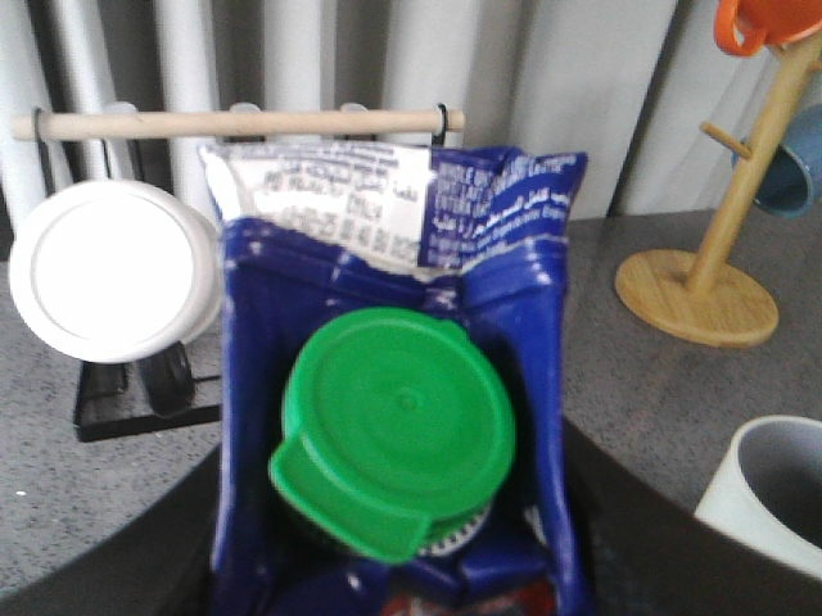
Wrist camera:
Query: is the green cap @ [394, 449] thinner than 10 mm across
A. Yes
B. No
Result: B
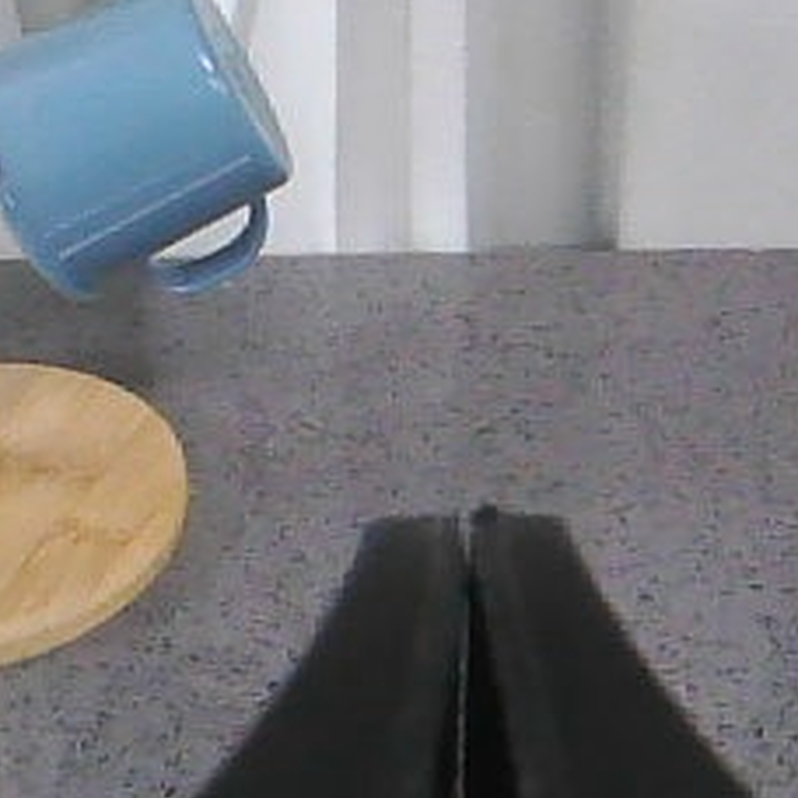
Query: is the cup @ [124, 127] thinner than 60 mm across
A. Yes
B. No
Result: B
